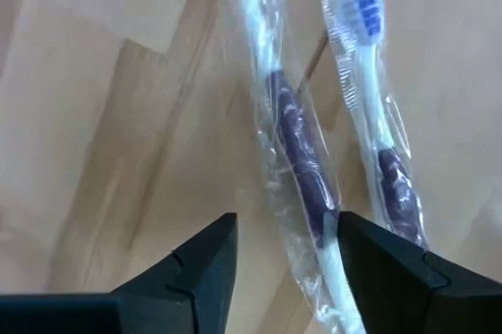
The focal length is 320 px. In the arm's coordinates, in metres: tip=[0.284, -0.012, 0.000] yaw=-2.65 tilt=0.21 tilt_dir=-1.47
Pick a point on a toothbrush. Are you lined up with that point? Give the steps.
Toothbrush: at (296, 137)
Spot straight below the gripper: (290, 218)
Gap right in the picture ~ 0.000 m
Gap up in the picture ~ 0.030 m
Picture right, in the arm's axes = (cos(yaw), sin(yaw)) = (cos(-2.65), sin(-2.65)) = (-0.882, -0.472)
Picture up, in the arm's axes = (-sin(yaw), cos(yaw)) = (0.472, -0.882)
Move = gap right * picture right + gap up * picture up = 0.000 * (-0.882, -0.472) + 0.030 * (0.472, -0.882) = (0.014, -0.026) m
Target = tip + move = (0.284, -0.012) + (0.014, -0.026) = (0.298, -0.038) m
Distance to move = sqrt(0.014**2 + (-0.026)**2) = 0.030 m
Lined up (within 0.02 m)? 0.030 >= 0.02, so no
